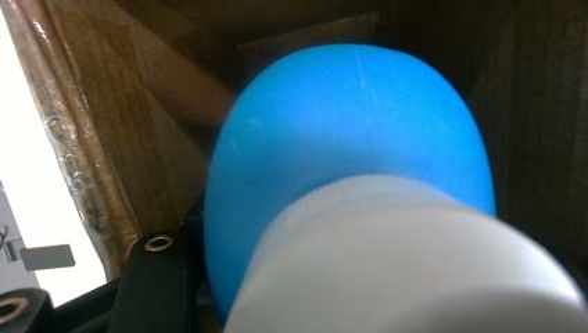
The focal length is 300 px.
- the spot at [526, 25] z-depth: 3in
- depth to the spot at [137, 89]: 3in
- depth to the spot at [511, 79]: 3in
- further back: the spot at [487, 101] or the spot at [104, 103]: The spot at [487, 101]
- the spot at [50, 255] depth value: 10in
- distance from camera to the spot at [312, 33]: 8in
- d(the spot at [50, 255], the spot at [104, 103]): 11in
